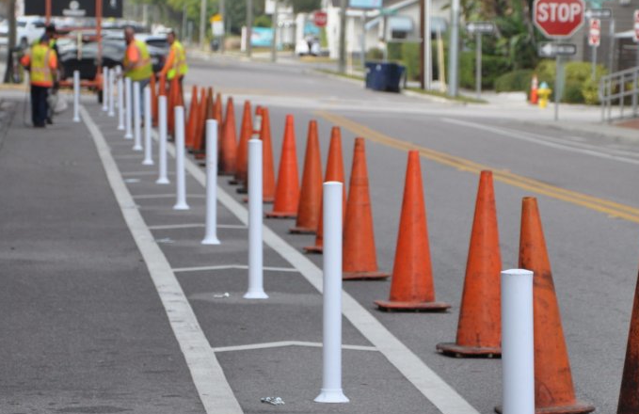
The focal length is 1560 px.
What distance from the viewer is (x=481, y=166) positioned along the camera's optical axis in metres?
21.2

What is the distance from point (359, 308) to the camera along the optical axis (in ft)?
31.0

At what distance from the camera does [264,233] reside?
43.2 ft

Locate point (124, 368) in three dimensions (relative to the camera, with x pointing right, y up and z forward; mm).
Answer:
(-947, -784, 7576)

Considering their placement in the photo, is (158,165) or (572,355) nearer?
(572,355)

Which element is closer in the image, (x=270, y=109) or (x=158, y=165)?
(x=158, y=165)

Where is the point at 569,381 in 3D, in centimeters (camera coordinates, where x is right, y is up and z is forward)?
(106, -74, 659)

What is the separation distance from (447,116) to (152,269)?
88.6 ft

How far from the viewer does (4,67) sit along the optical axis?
58370mm

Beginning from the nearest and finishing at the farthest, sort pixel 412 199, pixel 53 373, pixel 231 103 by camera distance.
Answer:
pixel 53 373, pixel 412 199, pixel 231 103

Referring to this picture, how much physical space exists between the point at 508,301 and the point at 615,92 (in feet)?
127

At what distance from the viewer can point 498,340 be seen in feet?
26.2

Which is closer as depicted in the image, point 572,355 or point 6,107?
point 572,355

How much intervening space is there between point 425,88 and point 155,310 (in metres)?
46.7

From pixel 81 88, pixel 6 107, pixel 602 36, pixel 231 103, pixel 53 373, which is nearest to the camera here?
pixel 53 373

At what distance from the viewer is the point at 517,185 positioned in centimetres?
1814

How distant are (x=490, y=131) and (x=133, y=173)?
13.5 m

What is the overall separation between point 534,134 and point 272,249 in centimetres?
1926

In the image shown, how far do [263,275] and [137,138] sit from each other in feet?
37.2

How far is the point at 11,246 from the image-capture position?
12.1 metres

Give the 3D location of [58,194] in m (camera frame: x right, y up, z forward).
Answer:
(-2.72, 0.13, 16.26)

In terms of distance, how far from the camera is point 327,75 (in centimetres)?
7104

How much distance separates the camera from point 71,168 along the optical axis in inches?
758
